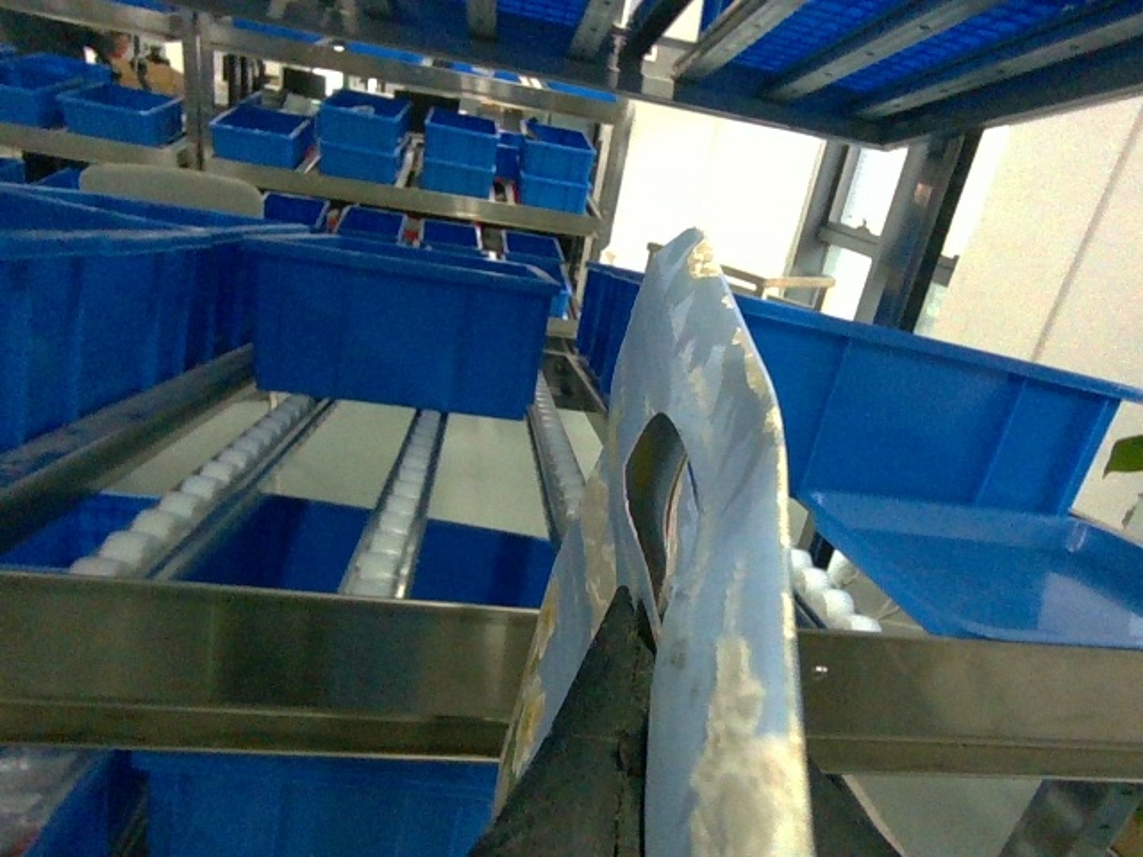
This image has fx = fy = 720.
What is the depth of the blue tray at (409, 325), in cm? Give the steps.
True size ≈ 29.4 cm
Opposite edges: (259, 307), (542, 342)
Apparent size = √((542 − 259)² + (342 − 307)²) = 285 px
Distance from the camera = focal length × true size / apparent size = 720 × 29.4 / 285 = 74.3 cm
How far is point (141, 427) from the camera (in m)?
0.582
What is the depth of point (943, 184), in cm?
104.4
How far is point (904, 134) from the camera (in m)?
1.086
